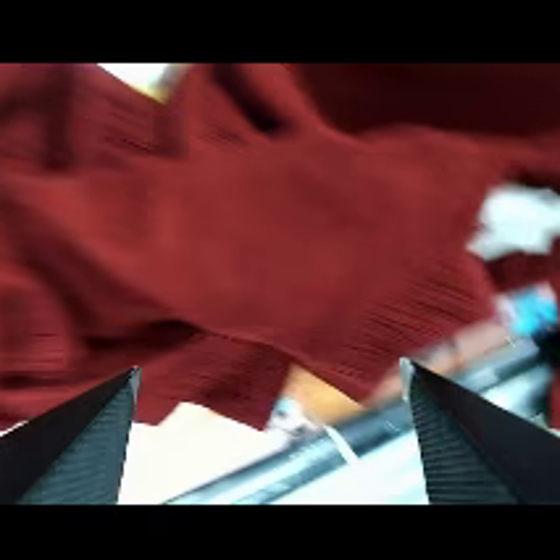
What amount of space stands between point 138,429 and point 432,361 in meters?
0.193

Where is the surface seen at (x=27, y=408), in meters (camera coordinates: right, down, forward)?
(-0.109, 0.056, 0.267)

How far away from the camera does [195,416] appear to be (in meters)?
0.326

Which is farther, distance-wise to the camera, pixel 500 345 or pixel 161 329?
pixel 500 345

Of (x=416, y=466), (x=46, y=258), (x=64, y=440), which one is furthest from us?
(x=416, y=466)

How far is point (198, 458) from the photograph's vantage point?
12.83 inches

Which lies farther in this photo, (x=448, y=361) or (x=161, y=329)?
(x=448, y=361)

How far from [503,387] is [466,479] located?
0.368m

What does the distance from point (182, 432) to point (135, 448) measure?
0.026 metres

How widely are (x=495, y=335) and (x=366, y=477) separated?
13.6cm

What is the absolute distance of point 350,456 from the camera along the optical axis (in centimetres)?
37.1

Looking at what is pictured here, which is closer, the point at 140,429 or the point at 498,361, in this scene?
the point at 140,429

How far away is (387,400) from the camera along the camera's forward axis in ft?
1.264

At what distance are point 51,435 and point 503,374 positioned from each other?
0.394 m

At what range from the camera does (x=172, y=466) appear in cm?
31.9

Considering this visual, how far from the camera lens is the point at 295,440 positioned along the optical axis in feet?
1.161

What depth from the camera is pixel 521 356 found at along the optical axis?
444 millimetres

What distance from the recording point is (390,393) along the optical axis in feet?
1.268

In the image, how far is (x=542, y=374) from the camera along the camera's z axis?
45.3cm

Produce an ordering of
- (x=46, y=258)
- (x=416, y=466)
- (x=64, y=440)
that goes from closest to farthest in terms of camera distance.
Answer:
(x=64, y=440) < (x=46, y=258) < (x=416, y=466)

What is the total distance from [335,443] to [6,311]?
0.199 m

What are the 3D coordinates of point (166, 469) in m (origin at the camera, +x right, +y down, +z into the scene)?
(-0.057, 0.096, 0.317)

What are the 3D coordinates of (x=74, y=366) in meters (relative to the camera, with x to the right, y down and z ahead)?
(-0.090, 0.038, 0.272)
